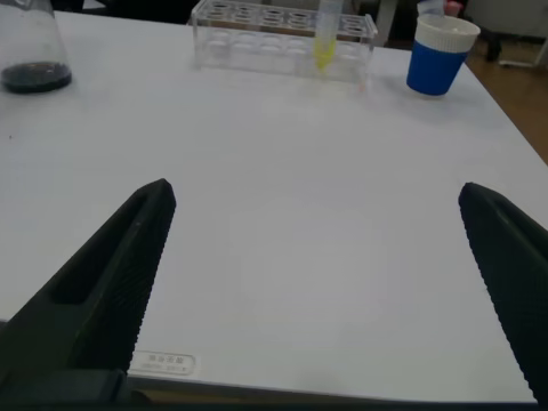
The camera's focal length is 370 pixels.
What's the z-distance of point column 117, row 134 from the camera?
The camera is 389 mm from point column 117, row 134.
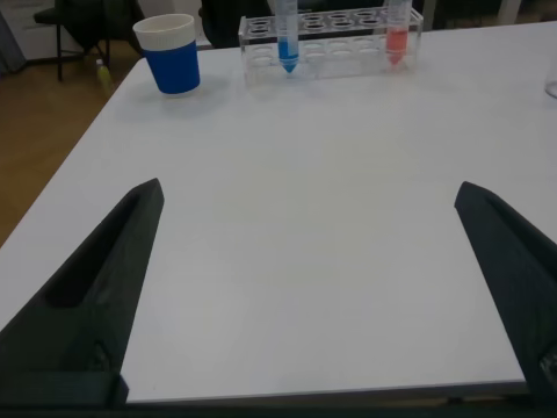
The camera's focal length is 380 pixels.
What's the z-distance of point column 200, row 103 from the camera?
The camera is 493 mm from point column 200, row 103.
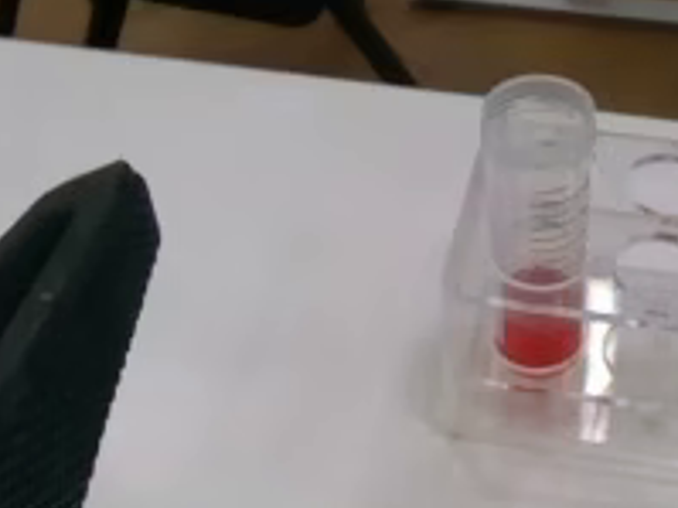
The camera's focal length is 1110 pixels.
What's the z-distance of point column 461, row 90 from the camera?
The camera is 1646 mm from point column 461, row 90.
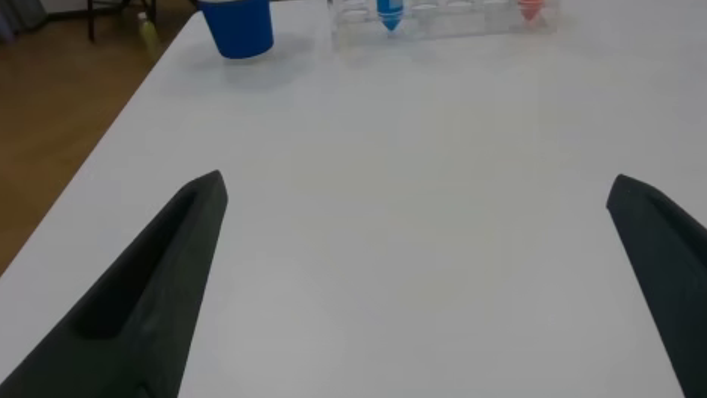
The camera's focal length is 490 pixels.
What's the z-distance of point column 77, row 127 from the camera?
The camera is 1930 mm from point column 77, row 127.
